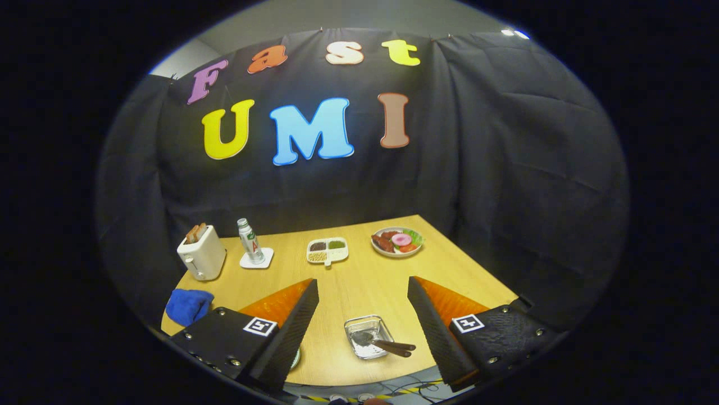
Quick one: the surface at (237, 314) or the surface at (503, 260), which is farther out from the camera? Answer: The surface at (503, 260) is farther.
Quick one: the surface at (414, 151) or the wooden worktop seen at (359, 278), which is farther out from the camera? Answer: The surface at (414, 151) is farther.
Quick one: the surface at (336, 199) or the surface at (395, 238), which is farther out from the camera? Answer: The surface at (336, 199) is farther.
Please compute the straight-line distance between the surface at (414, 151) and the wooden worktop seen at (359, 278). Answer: Estimated: 68.2 cm.
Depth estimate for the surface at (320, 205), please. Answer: About 81.6 cm.
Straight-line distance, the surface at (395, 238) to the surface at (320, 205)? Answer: Around 37.1 cm.
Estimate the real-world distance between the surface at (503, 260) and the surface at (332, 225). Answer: That's roughly 84.6 cm.
